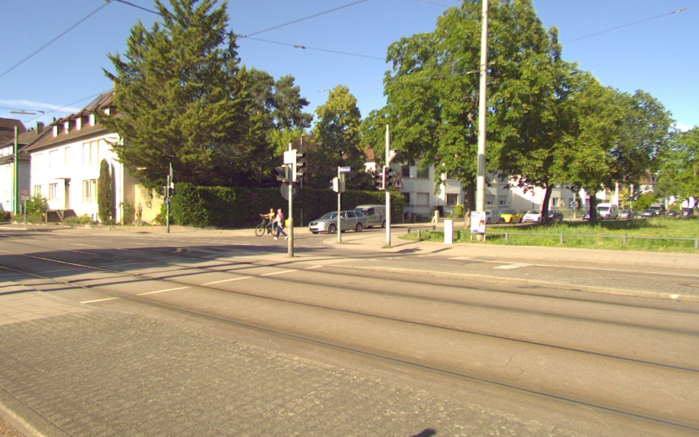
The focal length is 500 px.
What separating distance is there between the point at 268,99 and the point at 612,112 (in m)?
44.9

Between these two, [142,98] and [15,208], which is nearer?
[142,98]

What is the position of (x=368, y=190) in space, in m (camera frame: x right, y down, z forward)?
(1.79, -2.70, 48.39)

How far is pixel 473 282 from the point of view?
9.59m

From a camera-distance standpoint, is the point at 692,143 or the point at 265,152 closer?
the point at 265,152

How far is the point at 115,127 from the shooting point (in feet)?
99.5

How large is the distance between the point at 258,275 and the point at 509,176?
2602 cm

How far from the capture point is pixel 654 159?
3992cm

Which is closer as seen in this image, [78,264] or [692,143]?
[78,264]

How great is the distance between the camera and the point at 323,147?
4880 centimetres

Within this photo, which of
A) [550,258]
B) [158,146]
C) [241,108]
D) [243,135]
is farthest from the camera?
[241,108]

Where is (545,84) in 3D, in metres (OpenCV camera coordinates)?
(8.61, -5.75, 22.49)

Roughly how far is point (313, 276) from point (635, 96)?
36.9 m

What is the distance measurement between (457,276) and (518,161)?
1832 centimetres

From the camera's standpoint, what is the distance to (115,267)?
39.6ft

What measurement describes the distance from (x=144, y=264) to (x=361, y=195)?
31934 millimetres

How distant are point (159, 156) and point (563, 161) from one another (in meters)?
25.3

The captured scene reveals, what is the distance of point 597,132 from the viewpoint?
25206 millimetres

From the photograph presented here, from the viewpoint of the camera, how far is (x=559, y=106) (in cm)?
2680

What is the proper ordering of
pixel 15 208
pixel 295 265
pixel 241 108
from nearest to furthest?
pixel 295 265 < pixel 241 108 < pixel 15 208

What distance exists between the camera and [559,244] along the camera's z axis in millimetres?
19125

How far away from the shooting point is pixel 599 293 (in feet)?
28.0

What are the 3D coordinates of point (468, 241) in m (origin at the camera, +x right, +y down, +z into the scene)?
(4.86, 0.93, 20.99)
